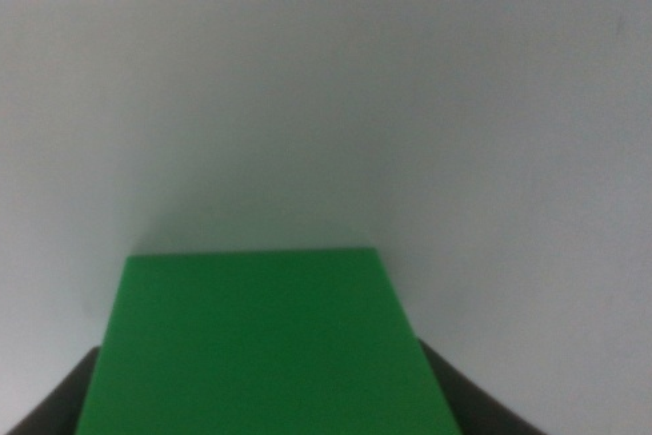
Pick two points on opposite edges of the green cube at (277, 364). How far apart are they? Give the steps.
True span ≈ 5.3 cm
Opposite edges: (98, 364), (426, 364)
Apparent span = 426 - 98 = 328 px
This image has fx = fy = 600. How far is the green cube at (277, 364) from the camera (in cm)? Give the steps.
Distance = focal length · true span / apparent span = 600 · 5.3 / 328 = 9.7 cm
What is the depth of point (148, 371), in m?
0.095
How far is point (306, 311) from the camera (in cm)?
10.9
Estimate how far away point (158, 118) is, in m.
0.109
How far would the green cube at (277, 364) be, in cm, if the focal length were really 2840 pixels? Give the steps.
Distance = focal length · true span / apparent span = 2840 · 5.3 / 328 = 45.9 cm
